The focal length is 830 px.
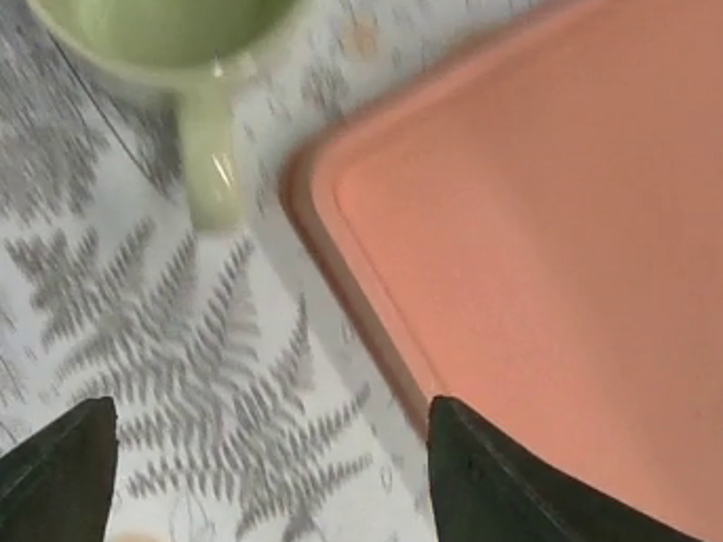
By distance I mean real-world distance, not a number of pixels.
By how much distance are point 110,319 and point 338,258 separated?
0.292 feet

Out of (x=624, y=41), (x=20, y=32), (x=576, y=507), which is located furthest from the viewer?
(x=624, y=41)

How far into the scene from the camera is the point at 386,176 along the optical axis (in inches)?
11.83

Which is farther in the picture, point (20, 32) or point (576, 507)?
point (20, 32)

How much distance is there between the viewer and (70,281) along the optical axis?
11.67 inches

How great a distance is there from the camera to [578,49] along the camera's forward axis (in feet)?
1.021

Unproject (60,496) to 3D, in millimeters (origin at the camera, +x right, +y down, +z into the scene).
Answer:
(-43, 32, 112)

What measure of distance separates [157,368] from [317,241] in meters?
0.077

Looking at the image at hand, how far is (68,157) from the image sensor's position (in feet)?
0.967

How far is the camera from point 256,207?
0.308 meters

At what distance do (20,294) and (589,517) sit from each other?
0.250 m

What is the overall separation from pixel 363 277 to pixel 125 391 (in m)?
0.101

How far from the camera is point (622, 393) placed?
321mm

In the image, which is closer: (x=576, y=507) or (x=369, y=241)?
(x=576, y=507)

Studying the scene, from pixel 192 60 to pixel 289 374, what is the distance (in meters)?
0.121

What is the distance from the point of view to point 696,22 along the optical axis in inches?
12.57

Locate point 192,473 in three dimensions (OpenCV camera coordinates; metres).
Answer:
(-0.064, 0.077, 0.308)

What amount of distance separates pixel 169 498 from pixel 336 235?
0.122 meters

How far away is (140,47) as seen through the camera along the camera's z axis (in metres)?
0.298

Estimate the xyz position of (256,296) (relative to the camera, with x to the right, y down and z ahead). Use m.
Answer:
(-0.040, 0.010, 0.310)

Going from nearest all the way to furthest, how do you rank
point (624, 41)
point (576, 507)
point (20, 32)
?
point (576, 507) < point (20, 32) < point (624, 41)

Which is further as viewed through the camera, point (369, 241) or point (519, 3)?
point (519, 3)

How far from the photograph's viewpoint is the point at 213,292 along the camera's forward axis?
307 mm
